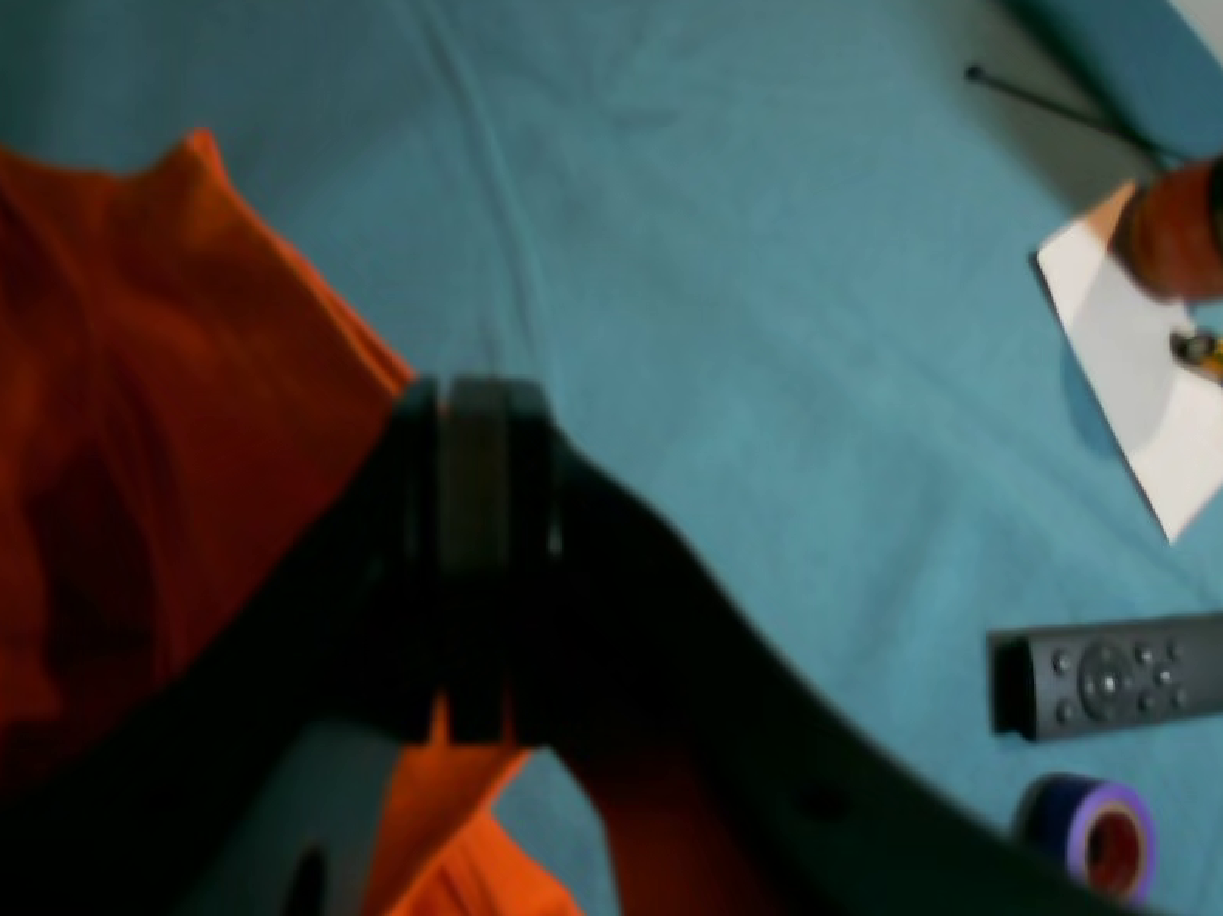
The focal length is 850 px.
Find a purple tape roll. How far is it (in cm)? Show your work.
Pixel: (1085, 828)
Edge pixels: (1025, 818), (1154, 851)
Span in pixels = sqrt((1154 - 1025)^2 + (851 - 818)^2) = 133 px
Actual span ≈ 5.2 cm
Distance from the camera = focal length * actual span / span in pixels = 850 * 5.2 / 133 = 33.2 cm
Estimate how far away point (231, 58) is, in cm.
21.8
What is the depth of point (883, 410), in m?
0.30
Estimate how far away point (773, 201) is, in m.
0.29
